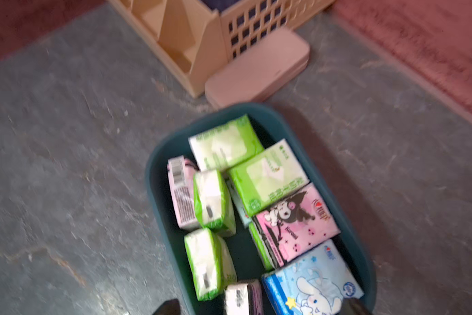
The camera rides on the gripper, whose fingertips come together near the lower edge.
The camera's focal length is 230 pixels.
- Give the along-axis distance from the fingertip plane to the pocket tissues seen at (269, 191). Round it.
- Approximately 15 cm
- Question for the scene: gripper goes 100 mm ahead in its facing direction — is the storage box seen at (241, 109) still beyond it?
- Yes
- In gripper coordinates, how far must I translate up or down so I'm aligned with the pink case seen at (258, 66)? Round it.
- Up: 8 cm
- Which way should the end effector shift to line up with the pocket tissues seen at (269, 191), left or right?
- Right
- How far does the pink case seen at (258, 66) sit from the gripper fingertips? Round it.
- Approximately 31 cm
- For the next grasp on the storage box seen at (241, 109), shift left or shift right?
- Left
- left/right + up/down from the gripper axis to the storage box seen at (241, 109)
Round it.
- Left: 2 cm and up: 4 cm
